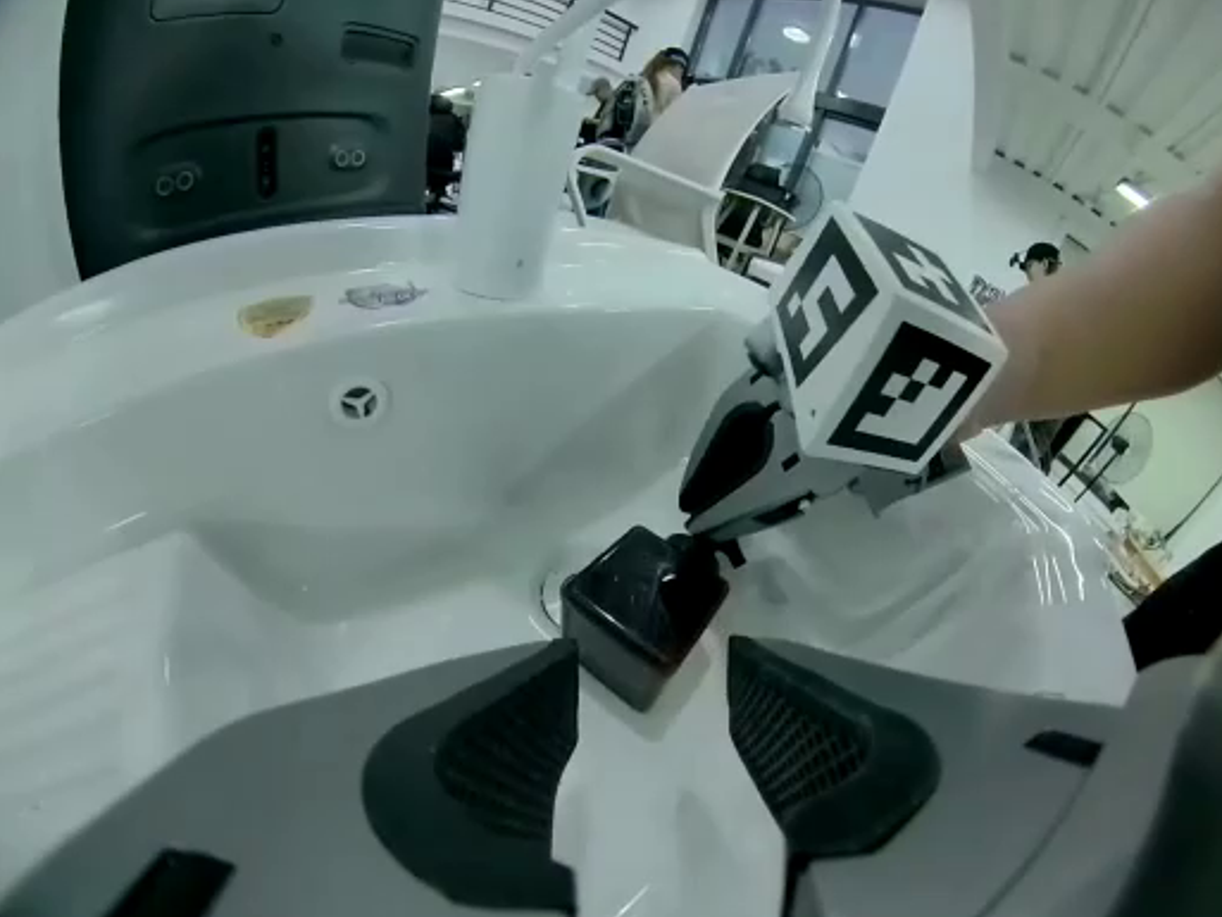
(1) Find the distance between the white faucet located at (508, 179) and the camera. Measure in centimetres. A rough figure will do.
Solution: 14
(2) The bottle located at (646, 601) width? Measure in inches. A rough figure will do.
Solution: 3
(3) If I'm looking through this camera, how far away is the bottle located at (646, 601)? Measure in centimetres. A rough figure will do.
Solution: 19
